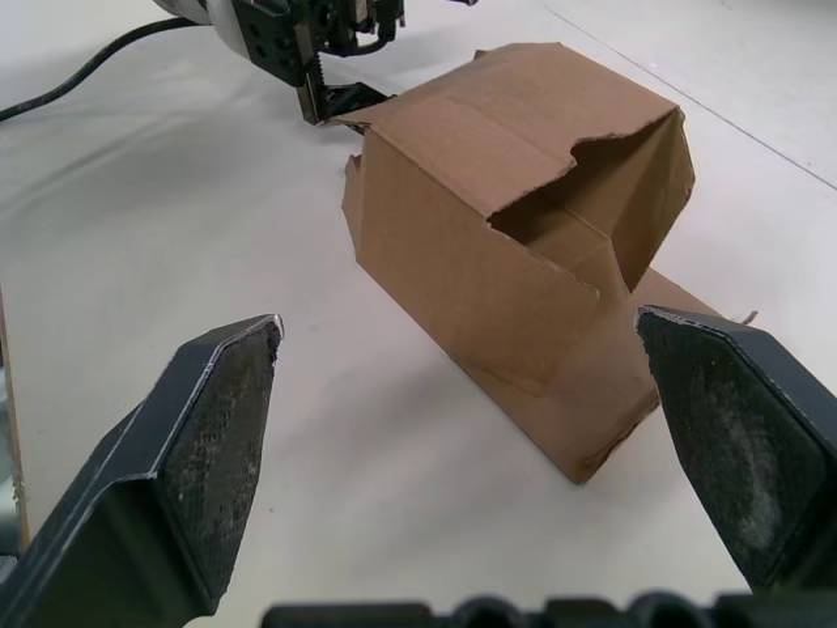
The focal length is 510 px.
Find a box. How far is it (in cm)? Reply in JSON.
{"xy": [518, 189], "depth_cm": 16.4}
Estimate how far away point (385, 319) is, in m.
0.227
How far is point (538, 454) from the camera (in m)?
0.190
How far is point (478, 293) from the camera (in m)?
0.179
